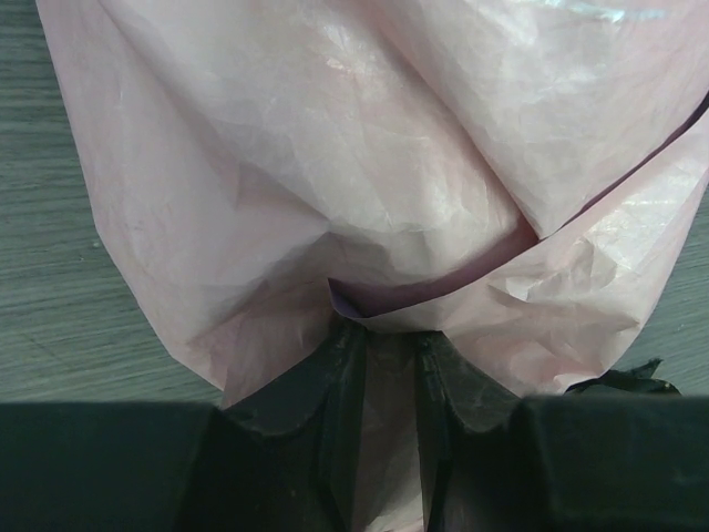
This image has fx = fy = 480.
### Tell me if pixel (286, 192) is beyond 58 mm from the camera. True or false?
True.

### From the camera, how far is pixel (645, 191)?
About 114 mm from the camera.

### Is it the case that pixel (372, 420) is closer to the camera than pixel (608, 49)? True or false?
False.

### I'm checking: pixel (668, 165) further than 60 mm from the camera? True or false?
True.

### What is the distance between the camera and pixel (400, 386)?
The depth is 126 mm.

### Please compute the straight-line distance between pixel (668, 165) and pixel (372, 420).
100 mm

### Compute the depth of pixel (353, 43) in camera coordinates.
Roughly 93 mm.

